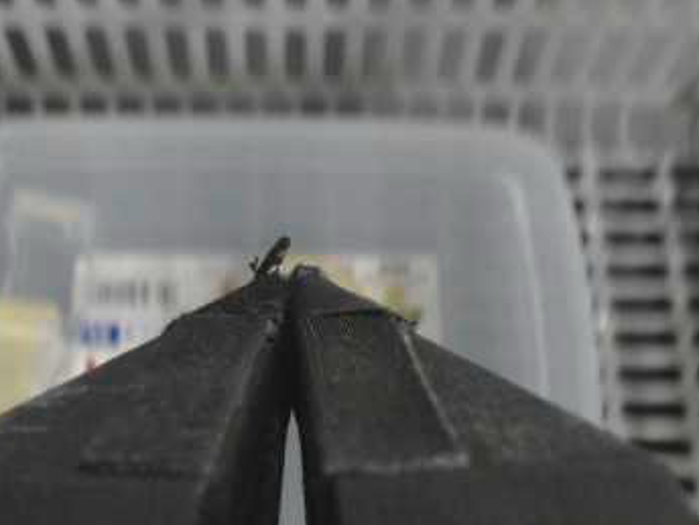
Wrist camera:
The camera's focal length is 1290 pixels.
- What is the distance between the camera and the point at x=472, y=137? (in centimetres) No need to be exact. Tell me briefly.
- The point at x=472, y=137 has a depth from the camera of 44 centimetres.
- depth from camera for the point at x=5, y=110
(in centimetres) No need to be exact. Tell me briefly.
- The point at x=5, y=110 appears at a camera distance of 52 centimetres.
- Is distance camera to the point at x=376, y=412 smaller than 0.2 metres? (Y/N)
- Y
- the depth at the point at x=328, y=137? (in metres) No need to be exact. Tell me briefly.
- The point at x=328, y=137 is at a depth of 0.43 metres.
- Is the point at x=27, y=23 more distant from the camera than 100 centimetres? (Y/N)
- N
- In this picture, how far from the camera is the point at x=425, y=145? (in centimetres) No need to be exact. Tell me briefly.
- The estimated depth of the point at x=425, y=145 from the camera is 43 centimetres.
